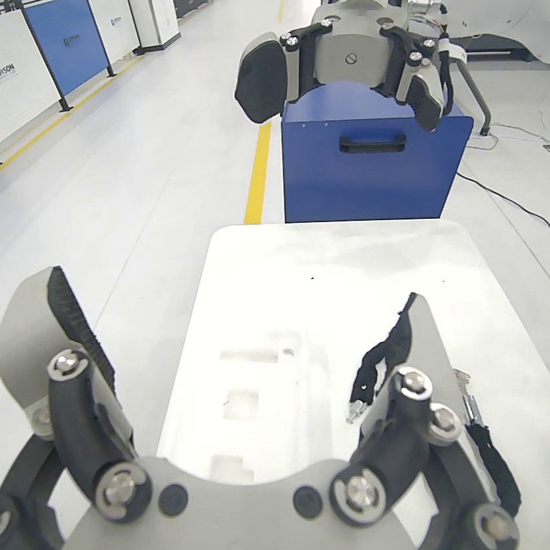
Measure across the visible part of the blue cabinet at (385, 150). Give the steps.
Real size ≈ 40.5 cm
Endpoints: (282, 153), (465, 148)
Size in the image = √((465 - 282)² + (153 - 148)²) = 183 px
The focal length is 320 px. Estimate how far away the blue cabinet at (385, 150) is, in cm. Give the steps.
Distance = focal length · real size / size in the image = 320 · 40.5 / 183 = 70.8 cm
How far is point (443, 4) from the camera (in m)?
0.257
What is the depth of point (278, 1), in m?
6.113
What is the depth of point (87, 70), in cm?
409.9
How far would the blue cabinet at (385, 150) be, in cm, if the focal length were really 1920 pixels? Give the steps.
Distance = focal length · real size / size in the image = 1920 · 40.5 / 183 = 424.9 cm
